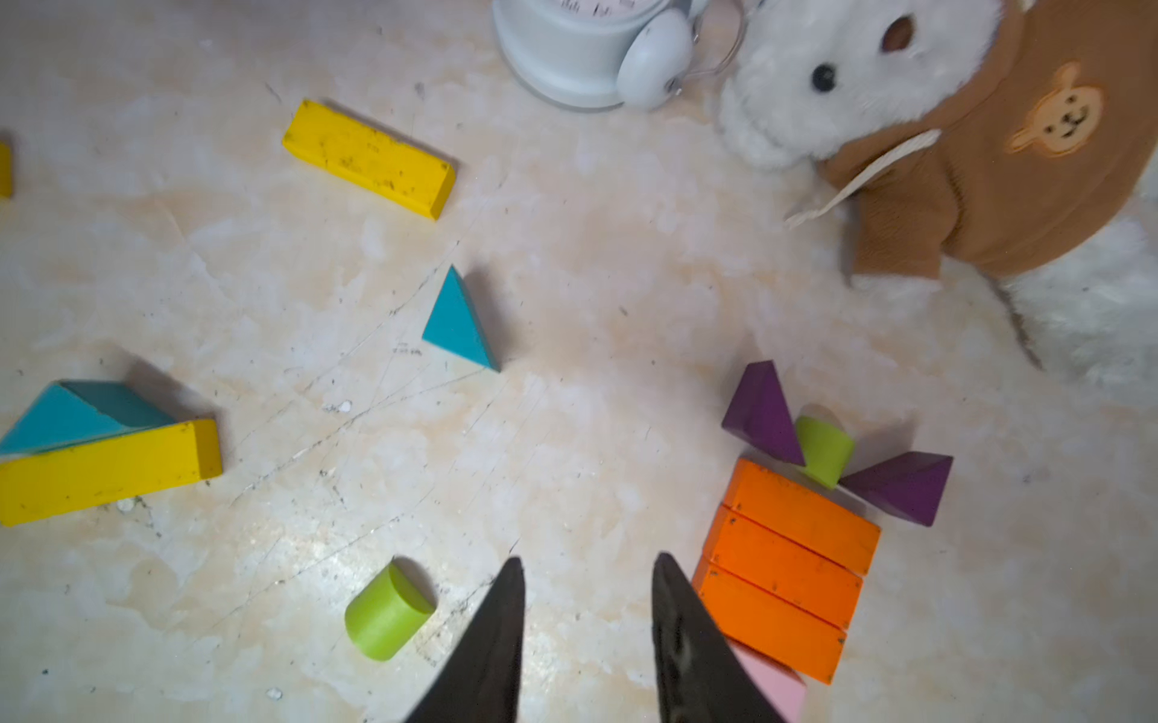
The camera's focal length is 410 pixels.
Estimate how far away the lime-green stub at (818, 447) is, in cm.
23.7
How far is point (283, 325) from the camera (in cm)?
23.6
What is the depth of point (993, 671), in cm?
25.5
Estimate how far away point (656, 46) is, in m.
0.223
